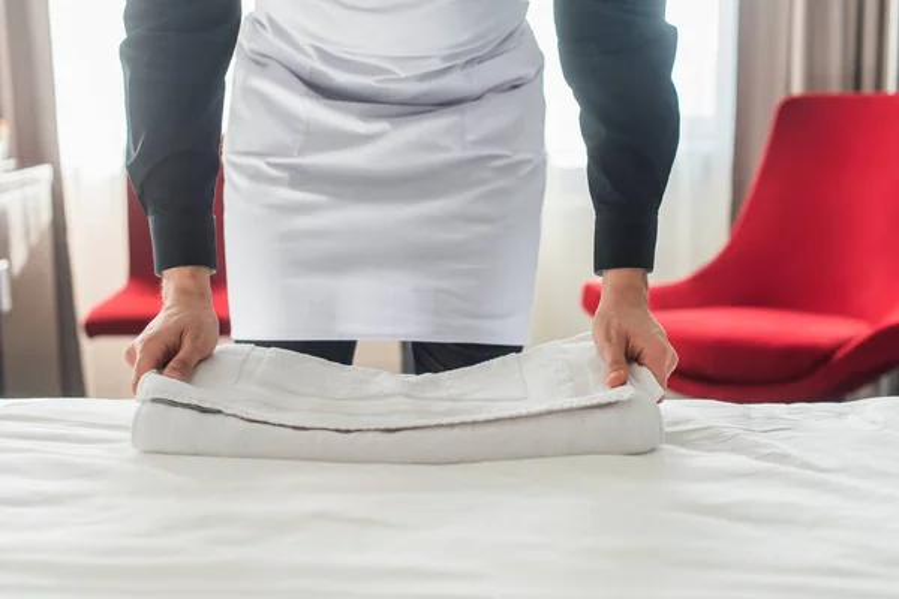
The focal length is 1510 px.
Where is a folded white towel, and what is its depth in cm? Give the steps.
Location: (397, 408)
Endpoints: (137, 412), (658, 408)
Apparent size = √((658 - 137)² + (412 - 408)²) = 521 px
Actual size ≈ 49.0 cm
Distance from the camera = focal length · actual size / apparent size = 1510 · 49.0 / 521 = 142.0 cm
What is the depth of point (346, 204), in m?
1.80
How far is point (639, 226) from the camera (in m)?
1.65
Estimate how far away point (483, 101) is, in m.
1.82
